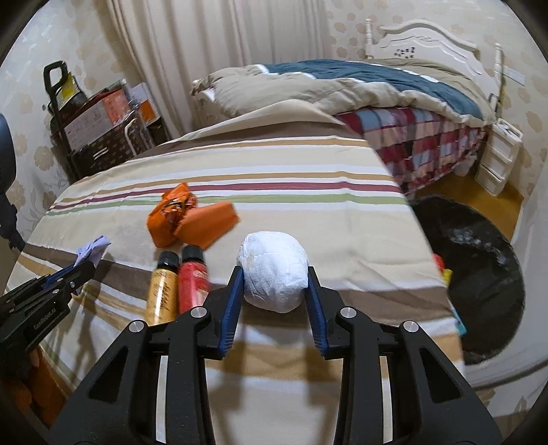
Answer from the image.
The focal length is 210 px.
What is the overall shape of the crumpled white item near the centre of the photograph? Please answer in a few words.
Roughly round, like a ball
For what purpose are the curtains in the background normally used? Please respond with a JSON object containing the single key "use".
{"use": "covering a window"}
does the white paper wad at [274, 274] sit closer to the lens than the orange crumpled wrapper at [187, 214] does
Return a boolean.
True
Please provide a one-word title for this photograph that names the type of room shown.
Bedroom
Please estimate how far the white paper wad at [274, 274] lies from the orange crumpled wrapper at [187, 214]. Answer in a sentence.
As the crow flies, the white paper wad at [274, 274] to the orange crumpled wrapper at [187, 214] is 9.8 centimeters.
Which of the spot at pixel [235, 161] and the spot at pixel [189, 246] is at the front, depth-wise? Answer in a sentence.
In the depth comparison of the spot at pixel [235, 161] and the spot at pixel [189, 246], the closer one is the spot at pixel [189, 246].
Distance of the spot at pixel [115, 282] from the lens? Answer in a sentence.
The distance between the camera and the spot at pixel [115, 282] comes out to 16.1 centimeters.
